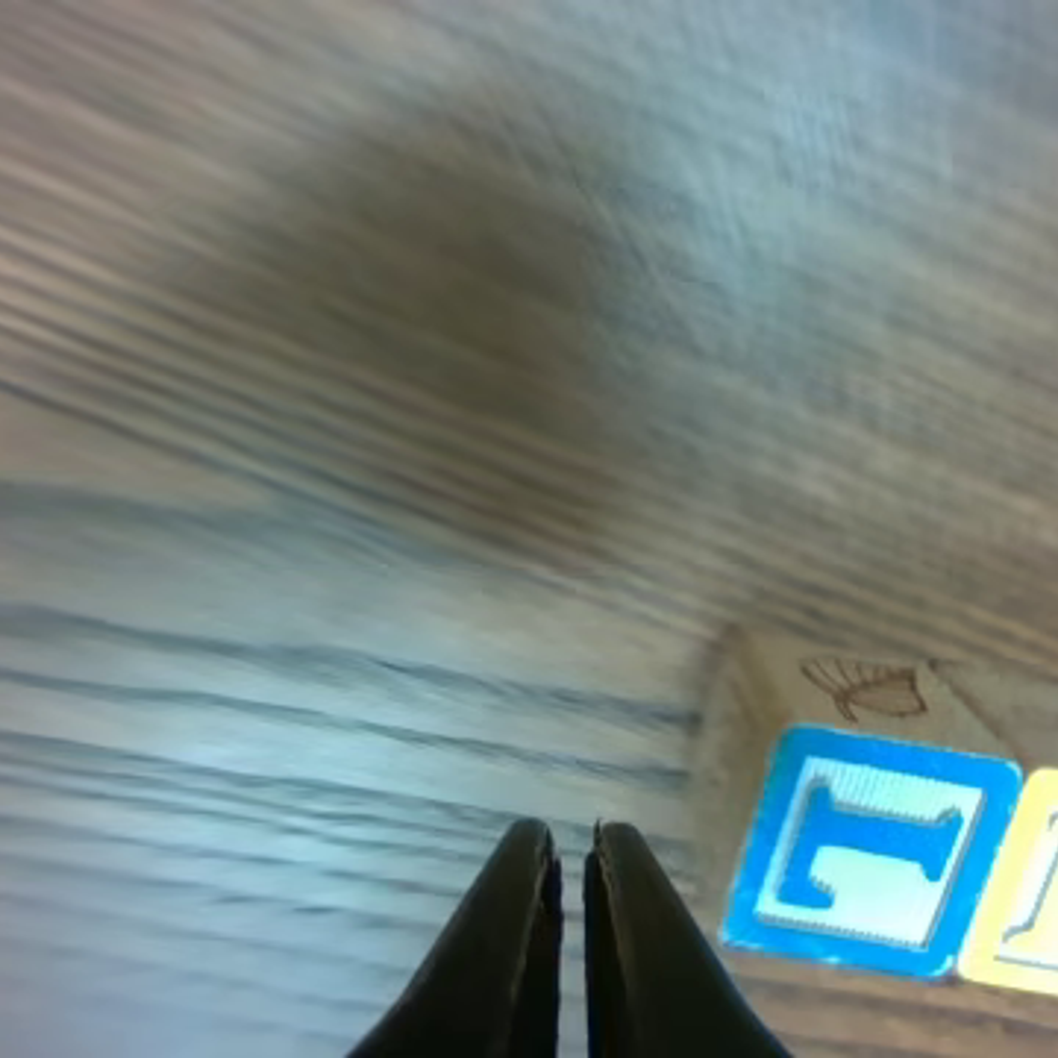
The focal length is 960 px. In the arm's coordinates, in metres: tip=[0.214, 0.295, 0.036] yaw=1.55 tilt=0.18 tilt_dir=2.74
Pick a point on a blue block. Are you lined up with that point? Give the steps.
Blue block: pixel (886, 812)
Going straight down, the gripper lands at: (547, 692)
Offset right in the image ~ 0.038 m
Offset up in the image ~ -0.002 m
Image right, in the arm's axes = (cos(yaw), sin(yaw)) = (cos(1.55), sin(1.55)) = (0.021, 1.000)
Image up, in the arm's axes = (-sin(yaw), cos(yaw)) = (-1.000, 0.021)
Move = offset right * image right + offset up * image up = 0.038 * (0.021, 1.000) + (-0.002) * (-1.000, 0.021) = (0.003, 0.038) m
New position = tip + move = (0.214, 0.295) + (0.003, 0.038) = (0.217, 0.333) m
Length of the move = sqrt(0.003**2 + 0.038**2) = 0.038 m
Lined up (within 0.02 m)? 0.038 >= 0.02, so no
